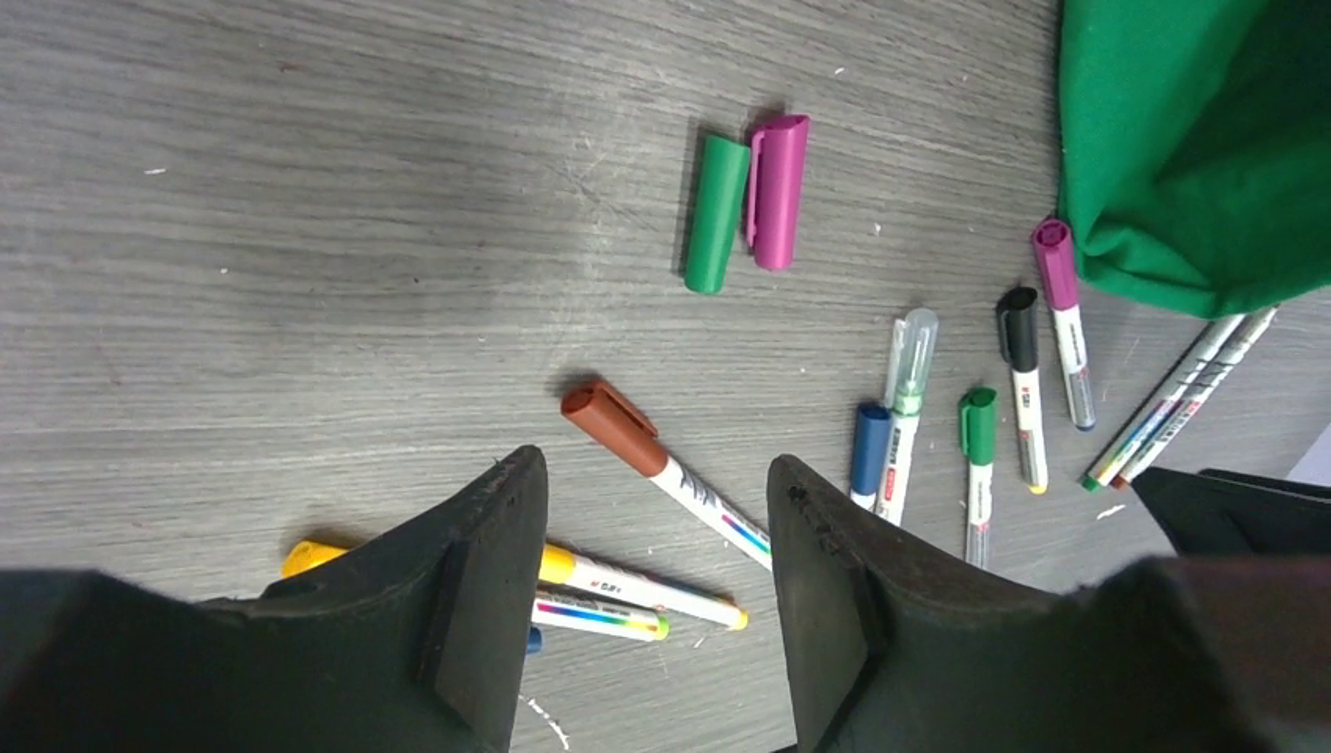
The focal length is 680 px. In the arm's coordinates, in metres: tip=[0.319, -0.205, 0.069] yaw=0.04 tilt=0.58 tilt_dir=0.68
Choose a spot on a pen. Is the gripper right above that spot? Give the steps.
Pen: at (598, 408)
Going straight down, the gripper lands at: (568, 358)
Gap right in the image ≈ 0.005 m
Gap up in the image ≈ -0.012 m
Image right, in the arm's axes = (cos(yaw), sin(yaw)) = (cos(0.04), sin(0.04)) = (0.999, 0.040)
Image up, in the arm's axes = (-sin(yaw), cos(yaw)) = (-0.040, 0.999)
Move = gap right * image right + gap up * image up = 0.005 * (0.999, 0.040) + (-0.012) * (-0.040, 0.999) = (0.005, -0.012) m
New position = tip + move = (0.319, -0.205) + (0.005, -0.012) = (0.324, -0.217) m
Length of the move = sqrt(0.005^2 + (-0.012)^2) = 0.013 m
Lined up (within 0.02 m)? 0.013 < 0.02, so yes
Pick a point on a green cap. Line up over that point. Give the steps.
Green cap: at (722, 179)
Going straight down, the gripper lands at: (568, 358)
Gap right in the image ≈ 0.040 m
Gap up in the image ≈ 0.047 m
Image right, in the arm's axes = (cos(yaw), sin(yaw)) = (cos(0.04), sin(0.04)) = (0.999, 0.040)
Image up, in the arm's axes = (-sin(yaw), cos(yaw)) = (-0.040, 0.999)
Move = gap right * image right + gap up * image up = 0.040 * (0.999, 0.040) + 0.047 * (-0.040, 0.999) = (0.038, 0.049) m
New position = tip + move = (0.319, -0.205) + (0.038, 0.049) = (0.357, -0.156) m
Length of the move = sqrt(0.038^2 + 0.049^2) = 0.062 m
Already lined up (within 0.02 m)? 0.062 >= 0.02, so no
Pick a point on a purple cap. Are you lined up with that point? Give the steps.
Purple cap: at (779, 145)
Going straight down, the gripper lands at: (568, 358)
Gap right in the image ≈ 0.056 m
Gap up in the image ≈ 0.055 m
Image right, in the arm's axes = (cos(yaw), sin(yaw)) = (cos(0.04), sin(0.04)) = (0.999, 0.040)
Image up, in the arm's axes = (-sin(yaw), cos(yaw)) = (-0.040, 0.999)
Move = gap right * image right + gap up * image up = 0.056 * (0.999, 0.040) + 0.055 * (-0.040, 0.999) = (0.054, 0.057) m
New position = tip + move = (0.319, -0.205) + (0.054, 0.057) = (0.373, -0.148) m
Length of the move = sqrt(0.054^2 + 0.057^2) = 0.079 m
Lined up (within 0.02 m)? 0.079 >= 0.02, so no
